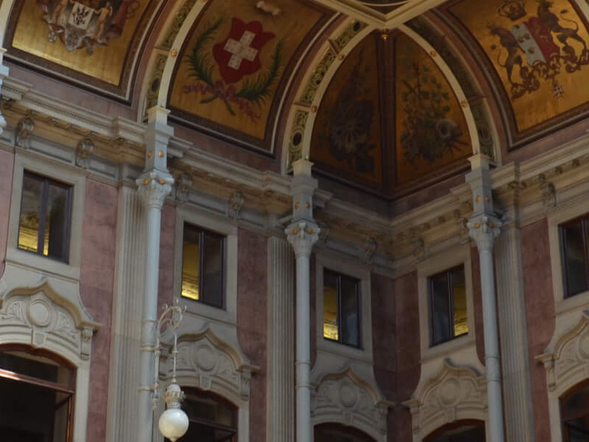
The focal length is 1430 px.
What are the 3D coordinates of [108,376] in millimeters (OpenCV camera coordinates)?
(-2908, 2411, 22749)

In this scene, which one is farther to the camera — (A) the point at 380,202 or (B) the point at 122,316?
(A) the point at 380,202

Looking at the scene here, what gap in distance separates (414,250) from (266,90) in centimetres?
408

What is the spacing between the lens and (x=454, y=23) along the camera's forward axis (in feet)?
83.9

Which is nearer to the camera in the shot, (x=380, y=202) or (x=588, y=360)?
(x=588, y=360)

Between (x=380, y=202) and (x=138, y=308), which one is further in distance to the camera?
(x=380, y=202)

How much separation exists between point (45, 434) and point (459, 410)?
6.97 metres

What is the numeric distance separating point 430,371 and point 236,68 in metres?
6.41

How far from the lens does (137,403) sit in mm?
22479

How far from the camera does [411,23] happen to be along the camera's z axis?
25.7 meters

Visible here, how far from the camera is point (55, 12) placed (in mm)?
23806

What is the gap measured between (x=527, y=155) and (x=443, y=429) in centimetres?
507

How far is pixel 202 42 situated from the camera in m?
25.0

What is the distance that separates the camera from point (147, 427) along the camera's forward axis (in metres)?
22.1

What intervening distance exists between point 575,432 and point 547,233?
134 inches

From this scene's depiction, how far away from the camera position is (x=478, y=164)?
2530cm

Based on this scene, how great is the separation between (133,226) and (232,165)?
2238 mm

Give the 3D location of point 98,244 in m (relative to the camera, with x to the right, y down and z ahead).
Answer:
(-3.17, 0.38, 23.41)

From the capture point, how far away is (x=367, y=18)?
25.5m

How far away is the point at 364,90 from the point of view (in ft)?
88.8

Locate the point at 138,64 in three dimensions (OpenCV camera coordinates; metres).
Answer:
(-2.69, -2.71, 24.67)
